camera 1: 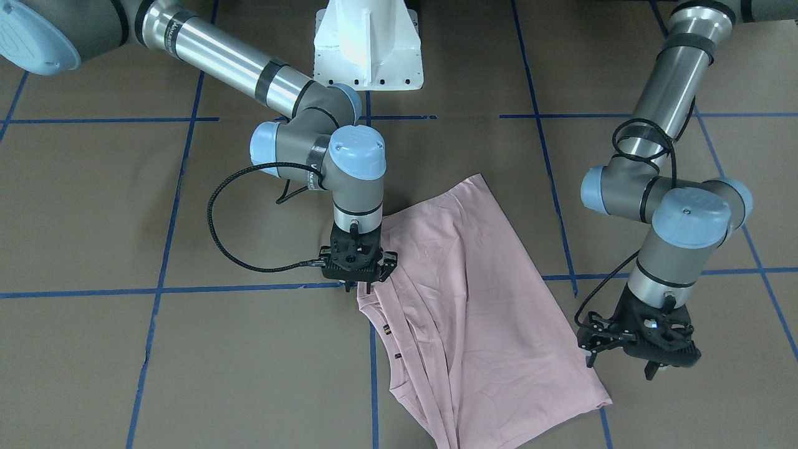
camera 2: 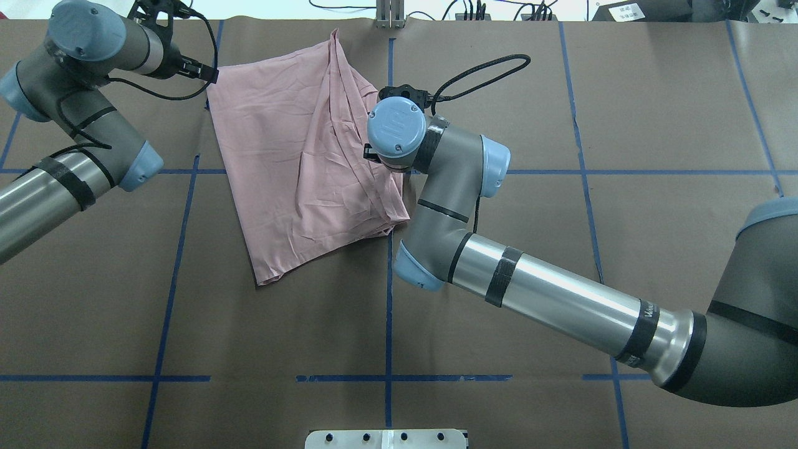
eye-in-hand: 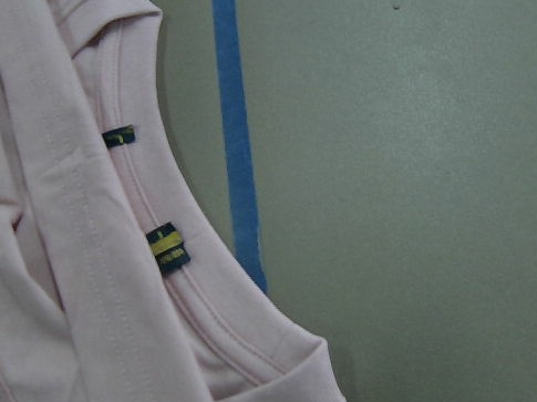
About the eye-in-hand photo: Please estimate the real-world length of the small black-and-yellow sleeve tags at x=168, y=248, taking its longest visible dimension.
1.7 cm
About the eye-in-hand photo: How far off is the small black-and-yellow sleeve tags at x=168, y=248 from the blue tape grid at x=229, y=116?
5.8 cm
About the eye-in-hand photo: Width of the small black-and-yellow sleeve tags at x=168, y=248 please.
1.2 cm
